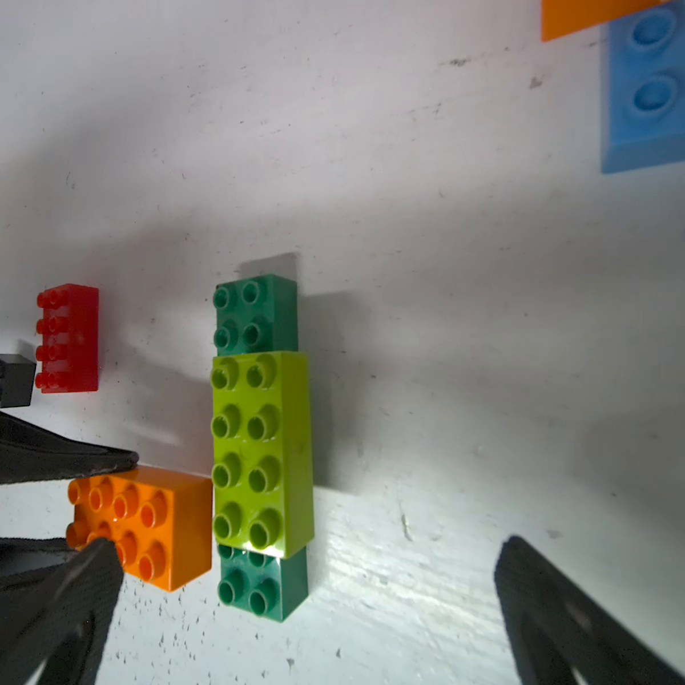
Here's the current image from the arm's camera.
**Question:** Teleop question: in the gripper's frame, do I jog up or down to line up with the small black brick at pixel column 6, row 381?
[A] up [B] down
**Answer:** [B] down

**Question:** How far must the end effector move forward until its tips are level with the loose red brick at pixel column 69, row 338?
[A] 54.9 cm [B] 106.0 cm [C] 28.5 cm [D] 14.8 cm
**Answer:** [D] 14.8 cm

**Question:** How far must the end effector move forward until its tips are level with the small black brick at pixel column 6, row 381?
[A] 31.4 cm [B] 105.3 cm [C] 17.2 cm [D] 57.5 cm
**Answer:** [C] 17.2 cm

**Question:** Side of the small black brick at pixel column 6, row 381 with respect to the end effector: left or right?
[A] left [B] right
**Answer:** [A] left

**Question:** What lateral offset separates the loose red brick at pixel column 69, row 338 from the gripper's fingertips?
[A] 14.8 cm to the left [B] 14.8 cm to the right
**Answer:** [A] 14.8 cm to the left

